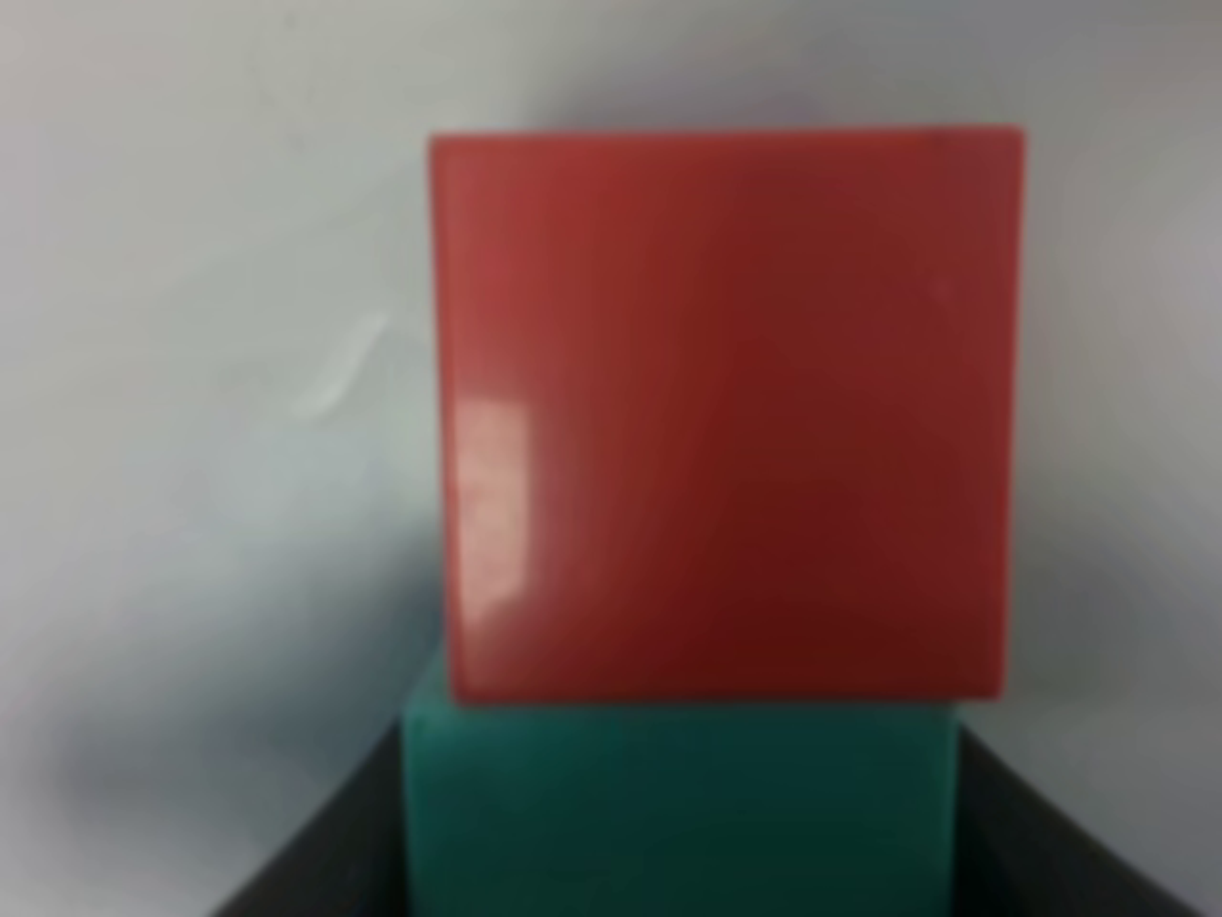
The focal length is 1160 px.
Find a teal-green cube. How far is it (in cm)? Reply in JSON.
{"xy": [678, 812], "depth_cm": 9.6}
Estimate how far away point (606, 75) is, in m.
0.113
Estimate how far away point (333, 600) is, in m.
0.124
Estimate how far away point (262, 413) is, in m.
0.121
